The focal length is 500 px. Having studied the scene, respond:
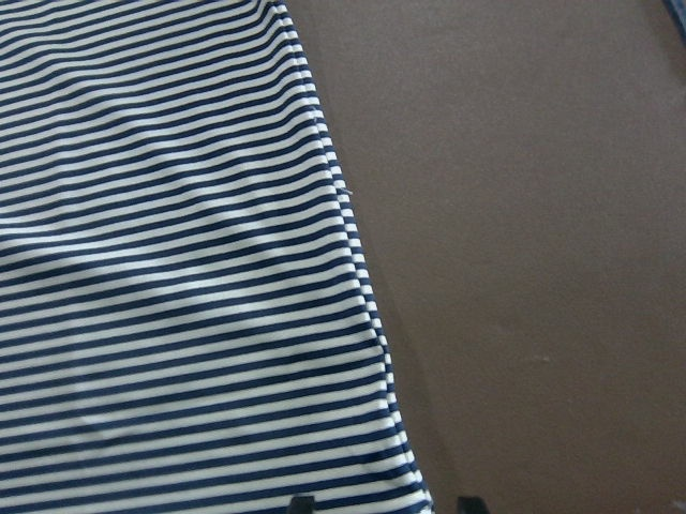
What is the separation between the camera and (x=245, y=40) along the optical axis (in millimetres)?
218

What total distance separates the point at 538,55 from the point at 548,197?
6.1cm

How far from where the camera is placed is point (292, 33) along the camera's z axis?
20.9 cm

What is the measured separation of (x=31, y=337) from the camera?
198 mm

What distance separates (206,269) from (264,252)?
0.025 meters

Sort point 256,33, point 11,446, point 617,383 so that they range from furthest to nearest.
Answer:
1. point 256,33
2. point 11,446
3. point 617,383

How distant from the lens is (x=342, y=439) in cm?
17.0

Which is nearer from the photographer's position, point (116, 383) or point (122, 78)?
point (116, 383)

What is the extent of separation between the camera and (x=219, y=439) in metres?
0.178

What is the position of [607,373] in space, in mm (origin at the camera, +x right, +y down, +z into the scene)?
(90, 40, 169)

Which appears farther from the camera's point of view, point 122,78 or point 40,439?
point 122,78

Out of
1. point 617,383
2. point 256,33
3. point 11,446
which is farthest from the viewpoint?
point 256,33

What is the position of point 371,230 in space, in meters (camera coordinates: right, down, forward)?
(0.010, -0.010, 0.192)

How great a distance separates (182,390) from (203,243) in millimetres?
57

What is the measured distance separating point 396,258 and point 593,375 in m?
0.079

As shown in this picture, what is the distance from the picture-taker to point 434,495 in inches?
6.58

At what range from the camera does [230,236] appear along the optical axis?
19.5 cm

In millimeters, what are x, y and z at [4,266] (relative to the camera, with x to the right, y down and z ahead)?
(-142, 4, 206)

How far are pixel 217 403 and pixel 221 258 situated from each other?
55 mm

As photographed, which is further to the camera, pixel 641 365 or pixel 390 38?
pixel 390 38

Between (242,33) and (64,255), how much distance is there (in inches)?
4.77

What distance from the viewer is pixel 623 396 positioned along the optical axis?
6.54 inches

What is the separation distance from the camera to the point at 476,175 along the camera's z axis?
19.1 centimetres
